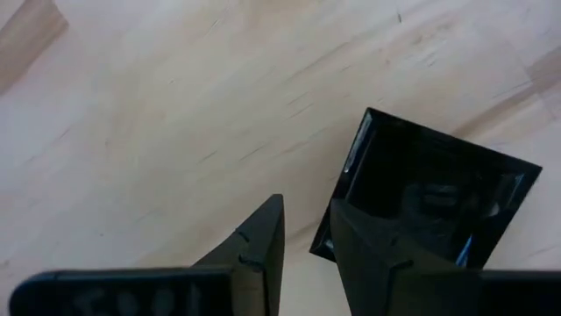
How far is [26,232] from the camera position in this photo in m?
0.164

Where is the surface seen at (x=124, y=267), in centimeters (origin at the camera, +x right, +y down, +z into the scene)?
(-8.8, 5.9, 15.6)

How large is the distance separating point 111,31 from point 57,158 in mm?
74

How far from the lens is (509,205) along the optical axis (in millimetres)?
98

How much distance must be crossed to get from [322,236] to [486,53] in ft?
0.304

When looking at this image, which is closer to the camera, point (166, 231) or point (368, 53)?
point (368, 53)

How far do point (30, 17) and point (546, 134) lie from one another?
0.229 m

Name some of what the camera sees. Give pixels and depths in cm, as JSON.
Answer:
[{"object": "black square mini plate", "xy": [438, 179], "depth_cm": 10.1}]

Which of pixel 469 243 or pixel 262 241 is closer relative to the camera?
pixel 262 241

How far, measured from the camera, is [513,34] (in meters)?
0.101

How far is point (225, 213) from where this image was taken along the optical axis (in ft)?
0.452

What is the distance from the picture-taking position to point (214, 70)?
0.405 ft

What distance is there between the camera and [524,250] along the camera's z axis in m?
0.116

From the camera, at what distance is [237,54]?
12.0cm

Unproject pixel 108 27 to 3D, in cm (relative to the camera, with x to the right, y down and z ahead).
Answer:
(-8.0, -6.0, 12.8)

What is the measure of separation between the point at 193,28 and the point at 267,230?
94 millimetres

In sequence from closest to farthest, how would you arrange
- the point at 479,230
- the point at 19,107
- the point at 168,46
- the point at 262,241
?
the point at 262,241 < the point at 479,230 < the point at 168,46 < the point at 19,107

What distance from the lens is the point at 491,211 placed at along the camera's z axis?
0.328 feet
